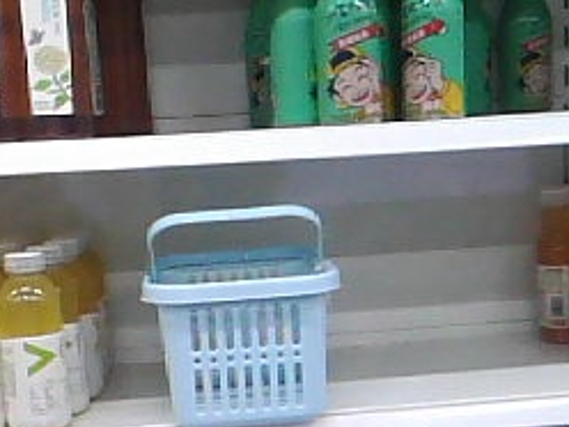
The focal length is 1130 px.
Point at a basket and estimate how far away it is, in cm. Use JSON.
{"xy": [242, 320], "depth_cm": 109.9}
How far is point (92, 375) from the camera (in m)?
1.279
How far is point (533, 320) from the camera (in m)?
1.529
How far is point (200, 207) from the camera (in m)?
1.469
